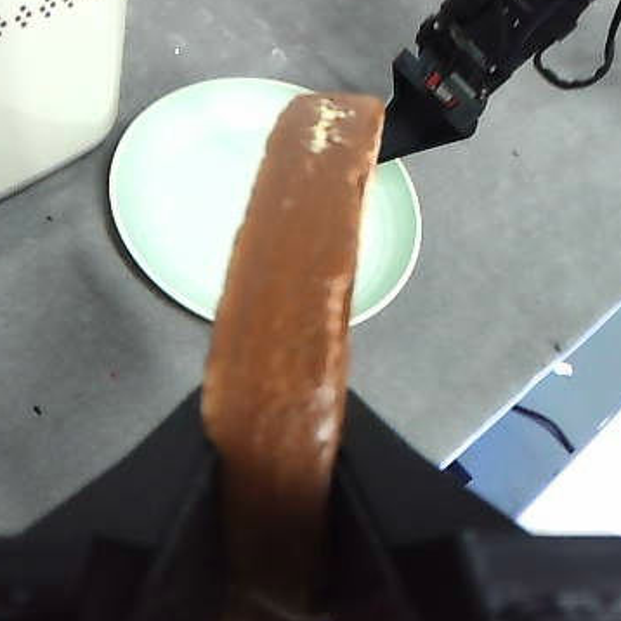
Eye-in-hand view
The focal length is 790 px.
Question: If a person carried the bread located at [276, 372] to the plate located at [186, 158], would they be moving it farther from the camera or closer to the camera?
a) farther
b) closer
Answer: a

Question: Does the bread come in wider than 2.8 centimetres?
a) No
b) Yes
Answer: a

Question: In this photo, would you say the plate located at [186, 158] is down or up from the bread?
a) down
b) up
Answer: b

